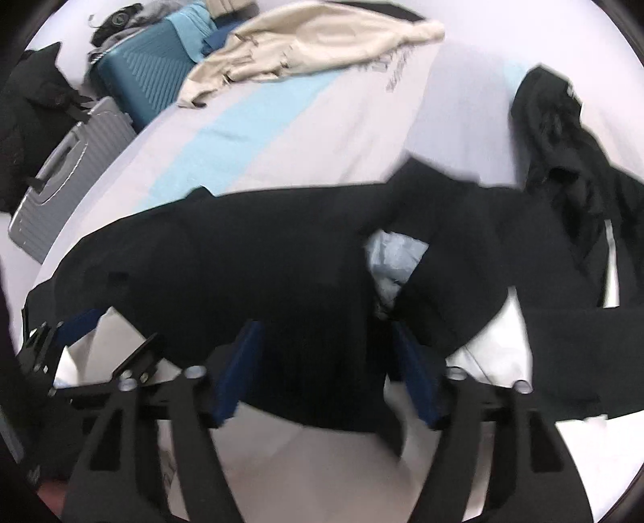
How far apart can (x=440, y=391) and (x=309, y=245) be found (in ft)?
0.376

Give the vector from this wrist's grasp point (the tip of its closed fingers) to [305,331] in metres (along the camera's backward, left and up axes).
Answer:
(-0.001, 0.013, 0.000)

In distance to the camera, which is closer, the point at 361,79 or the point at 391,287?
the point at 391,287

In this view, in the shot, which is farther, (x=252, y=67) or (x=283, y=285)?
(x=252, y=67)

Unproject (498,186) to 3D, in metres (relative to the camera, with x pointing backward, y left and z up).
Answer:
(-0.161, -0.138, 0.062)

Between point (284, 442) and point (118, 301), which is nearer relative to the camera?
point (284, 442)

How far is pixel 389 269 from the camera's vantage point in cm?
14.2

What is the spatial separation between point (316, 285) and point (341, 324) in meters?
0.027

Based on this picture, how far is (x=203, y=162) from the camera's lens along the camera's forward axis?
25.8 centimetres

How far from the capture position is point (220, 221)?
158mm

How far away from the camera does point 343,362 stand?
123mm

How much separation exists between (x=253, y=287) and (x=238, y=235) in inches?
1.47

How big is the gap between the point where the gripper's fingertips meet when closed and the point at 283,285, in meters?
0.038

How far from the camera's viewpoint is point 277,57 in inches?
13.74

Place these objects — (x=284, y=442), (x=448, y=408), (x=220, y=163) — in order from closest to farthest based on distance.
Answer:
(x=448, y=408), (x=284, y=442), (x=220, y=163)

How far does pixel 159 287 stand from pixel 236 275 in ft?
0.227

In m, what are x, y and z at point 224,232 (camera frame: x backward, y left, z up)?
(-0.155, 0.069, 0.021)

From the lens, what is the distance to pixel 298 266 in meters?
0.147

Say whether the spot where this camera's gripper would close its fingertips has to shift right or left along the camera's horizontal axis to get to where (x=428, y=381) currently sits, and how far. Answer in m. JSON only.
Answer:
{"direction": "right", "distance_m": 0.033}

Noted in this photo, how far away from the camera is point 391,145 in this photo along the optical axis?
0.773 ft

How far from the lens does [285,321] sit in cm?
13.3

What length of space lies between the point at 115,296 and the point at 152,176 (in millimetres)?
208

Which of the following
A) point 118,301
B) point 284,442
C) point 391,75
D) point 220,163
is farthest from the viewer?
point 391,75

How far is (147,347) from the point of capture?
117 millimetres

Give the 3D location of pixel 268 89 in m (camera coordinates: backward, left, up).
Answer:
(-0.345, 0.104, 0.301)

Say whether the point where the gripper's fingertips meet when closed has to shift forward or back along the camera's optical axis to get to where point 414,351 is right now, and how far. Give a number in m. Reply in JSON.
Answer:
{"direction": "back", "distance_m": 0.036}
